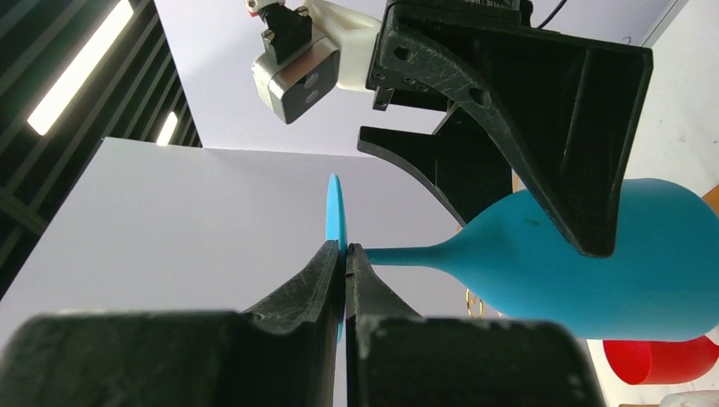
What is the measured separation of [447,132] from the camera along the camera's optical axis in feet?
0.766

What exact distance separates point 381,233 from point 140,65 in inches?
94.16

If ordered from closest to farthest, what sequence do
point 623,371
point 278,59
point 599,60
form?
point 599,60, point 278,59, point 623,371

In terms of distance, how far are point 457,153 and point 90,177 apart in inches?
38.30

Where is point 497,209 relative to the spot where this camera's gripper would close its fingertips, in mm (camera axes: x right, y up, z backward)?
(69, 16, -18)

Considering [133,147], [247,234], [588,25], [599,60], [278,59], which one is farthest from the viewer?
[133,147]

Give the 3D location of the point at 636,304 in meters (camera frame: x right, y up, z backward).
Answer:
(0.115, -0.040, -0.150)

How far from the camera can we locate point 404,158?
0.749 feet

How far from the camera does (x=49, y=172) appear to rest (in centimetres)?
175.6

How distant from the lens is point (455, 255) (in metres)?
0.167

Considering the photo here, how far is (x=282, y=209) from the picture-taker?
0.892 m

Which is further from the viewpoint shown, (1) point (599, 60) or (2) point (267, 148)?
(2) point (267, 148)

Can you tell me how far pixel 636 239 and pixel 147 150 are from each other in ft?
3.463

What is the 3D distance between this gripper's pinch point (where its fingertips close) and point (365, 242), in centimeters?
71.9

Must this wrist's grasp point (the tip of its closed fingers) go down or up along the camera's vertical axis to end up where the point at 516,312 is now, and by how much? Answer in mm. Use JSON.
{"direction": "down", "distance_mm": 30}

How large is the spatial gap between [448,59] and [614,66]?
68mm

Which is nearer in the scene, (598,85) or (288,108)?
(598,85)

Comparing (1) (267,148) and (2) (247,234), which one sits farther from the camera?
(1) (267,148)

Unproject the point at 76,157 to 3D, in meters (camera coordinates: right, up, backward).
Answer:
(-1.487, 0.269, -1.921)

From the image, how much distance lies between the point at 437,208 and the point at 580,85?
2.638 ft

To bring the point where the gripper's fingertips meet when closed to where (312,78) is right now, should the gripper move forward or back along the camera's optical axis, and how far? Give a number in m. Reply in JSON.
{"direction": "forward", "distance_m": 0.035}

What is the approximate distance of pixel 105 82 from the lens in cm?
213.5

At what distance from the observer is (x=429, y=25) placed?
133 mm

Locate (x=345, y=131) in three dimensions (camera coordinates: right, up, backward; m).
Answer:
(-0.031, 0.197, -0.949)

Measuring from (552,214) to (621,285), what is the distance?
4.2cm

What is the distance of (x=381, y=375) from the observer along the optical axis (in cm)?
3.0

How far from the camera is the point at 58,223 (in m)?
0.813
